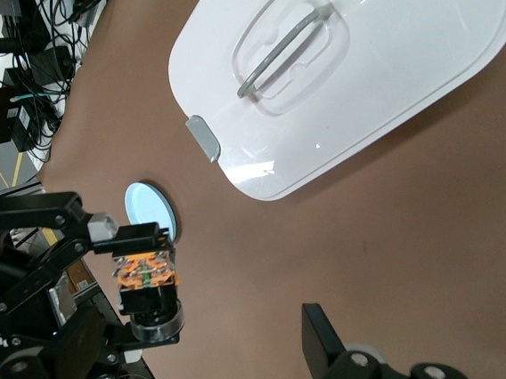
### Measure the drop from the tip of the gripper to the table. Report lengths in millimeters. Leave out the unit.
391

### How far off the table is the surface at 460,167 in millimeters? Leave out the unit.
0

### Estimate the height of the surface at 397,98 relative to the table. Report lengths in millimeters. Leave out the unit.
154

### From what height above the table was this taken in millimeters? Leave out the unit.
477

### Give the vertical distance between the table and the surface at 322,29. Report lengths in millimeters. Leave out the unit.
153

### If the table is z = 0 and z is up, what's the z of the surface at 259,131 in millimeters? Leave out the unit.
155

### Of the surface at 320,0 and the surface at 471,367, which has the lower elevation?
surface at 471,367

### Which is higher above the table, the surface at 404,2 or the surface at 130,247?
surface at 130,247

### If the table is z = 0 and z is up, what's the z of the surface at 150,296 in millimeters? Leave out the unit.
354

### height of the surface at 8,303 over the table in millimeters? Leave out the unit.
431

